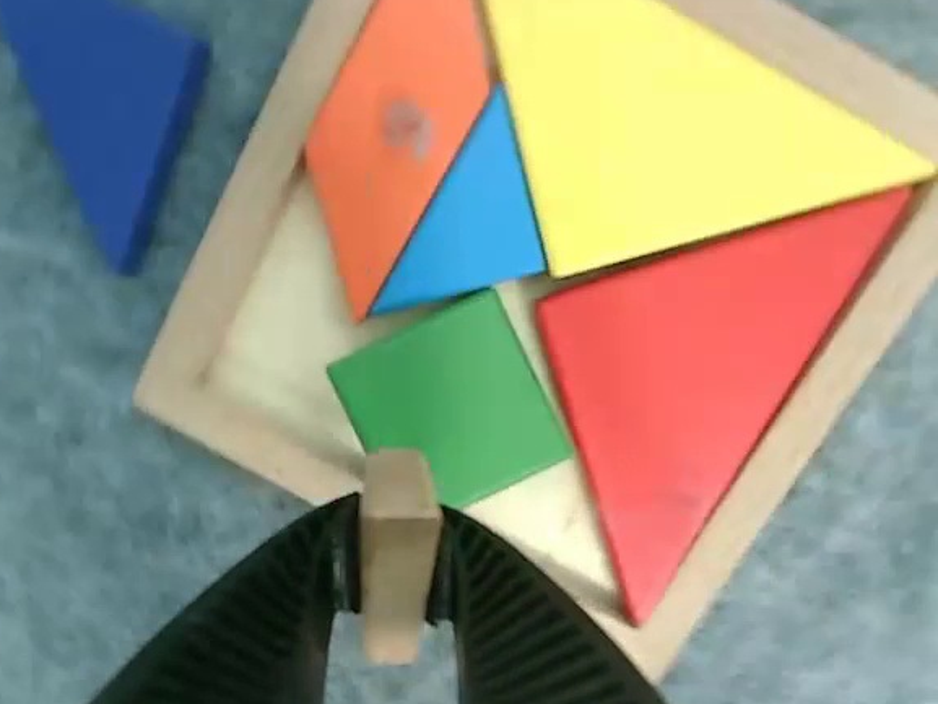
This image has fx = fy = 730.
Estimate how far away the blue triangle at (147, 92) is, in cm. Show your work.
Physical span ≈ 3.3 cm
Edge pixels: (48, 137), (209, 65)
Span in pixels = √((209 − 48)² + (137 − 65)²) = 176 px
Distance = focal length × physical span ÷ span in pixels = 730 × 3.3 ÷ 176 = 13.7 cm
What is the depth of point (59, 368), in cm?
15.8
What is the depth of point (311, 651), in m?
0.094
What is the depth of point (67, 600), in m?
0.169
